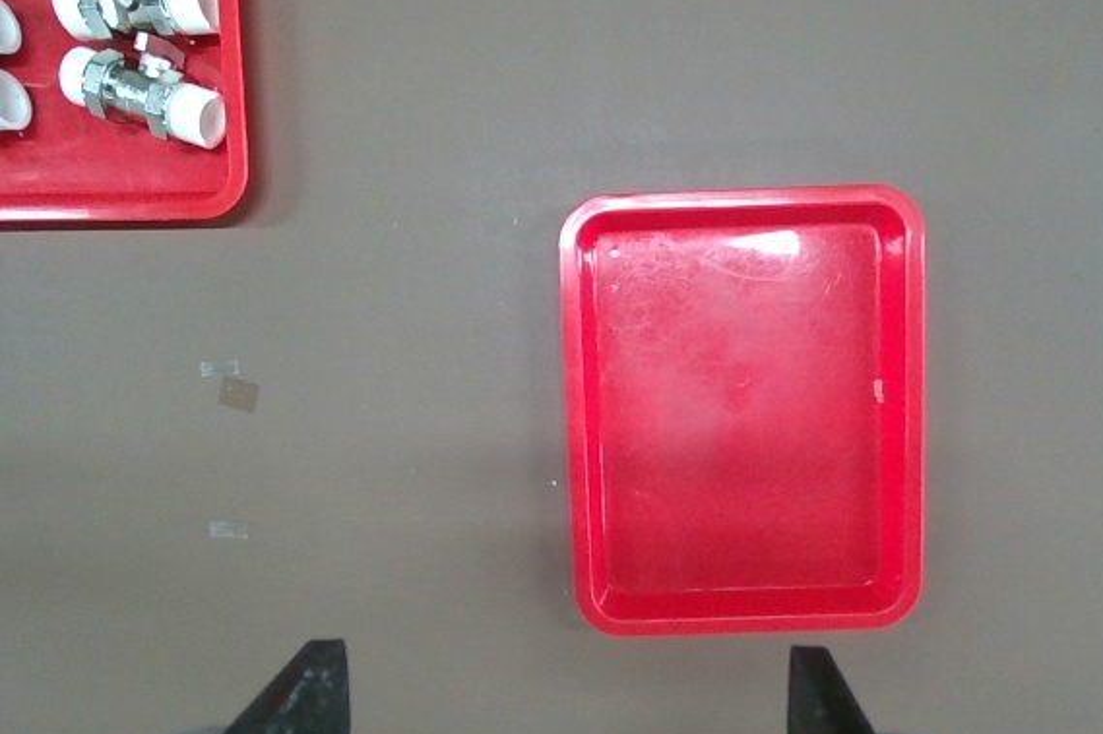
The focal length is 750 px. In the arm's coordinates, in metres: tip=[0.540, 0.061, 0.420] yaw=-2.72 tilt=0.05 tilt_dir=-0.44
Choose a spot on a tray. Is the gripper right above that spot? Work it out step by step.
Tray: at (741, 407)
Going straight down, the gripper lands at: (625, 422)
Gap right in the picture ≈ 0.090 m
Gap up in the picture ≈ 0.011 m
Picture right, in the arm's axes = (cos(yaw), sin(yaw)) = (cos(-2.72), sin(-2.72)) = (-0.912, -0.409)
Picture up, in the arm's axes = (-sin(yaw), cos(yaw)) = (0.409, -0.912)
Move = gap right × picture right + gap up × picture up = 0.090 × (-0.912, -0.409) + 0.011 × (0.409, -0.912) = (-0.078, -0.047) m
Goal = tip + move = (0.540, 0.061) + (-0.078, -0.047) = (0.462, 0.014) m
Length of the move = √((-0.078)² + (-0.047)²) = 0.091 m
Lined up (within 0.02 m)? 0.091 ≥ 0.02, so no
